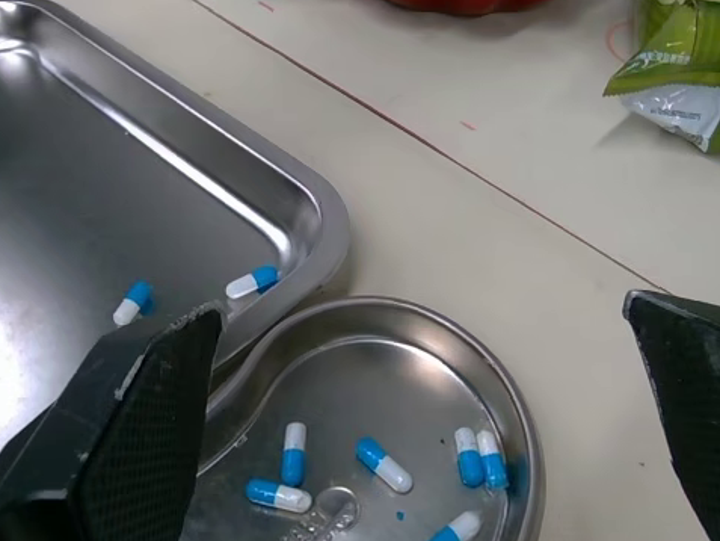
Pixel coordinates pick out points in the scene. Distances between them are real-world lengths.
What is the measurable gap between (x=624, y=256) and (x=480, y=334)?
0.090 meters

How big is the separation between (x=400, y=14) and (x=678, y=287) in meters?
0.275

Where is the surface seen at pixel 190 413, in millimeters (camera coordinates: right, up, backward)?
(-24, -21, -85)

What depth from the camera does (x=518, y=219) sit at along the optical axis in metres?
0.288

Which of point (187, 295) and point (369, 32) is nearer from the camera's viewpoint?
point (187, 295)

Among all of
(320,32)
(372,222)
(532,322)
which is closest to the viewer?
(532,322)

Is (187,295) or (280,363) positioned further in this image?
(187,295)

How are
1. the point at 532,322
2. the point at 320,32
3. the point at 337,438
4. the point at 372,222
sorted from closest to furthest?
1. the point at 337,438
2. the point at 532,322
3. the point at 372,222
4. the point at 320,32

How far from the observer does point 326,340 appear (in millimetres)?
228

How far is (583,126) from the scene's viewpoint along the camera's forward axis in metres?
0.345

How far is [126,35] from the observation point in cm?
38.2

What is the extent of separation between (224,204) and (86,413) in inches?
9.11

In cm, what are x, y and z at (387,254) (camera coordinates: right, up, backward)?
(1.2, 0.7, -26.7)

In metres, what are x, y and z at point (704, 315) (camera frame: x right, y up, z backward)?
(0.048, -0.006, -0.081)

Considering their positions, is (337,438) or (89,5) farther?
(89,5)

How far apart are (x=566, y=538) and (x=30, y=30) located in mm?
396

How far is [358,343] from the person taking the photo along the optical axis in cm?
23.0

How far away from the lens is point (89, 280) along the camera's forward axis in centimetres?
25.4

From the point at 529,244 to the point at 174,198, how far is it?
173 millimetres

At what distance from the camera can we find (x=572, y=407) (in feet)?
0.725

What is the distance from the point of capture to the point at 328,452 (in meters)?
0.207

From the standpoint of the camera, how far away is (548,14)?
1.435ft

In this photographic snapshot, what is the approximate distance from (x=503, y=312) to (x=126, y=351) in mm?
198
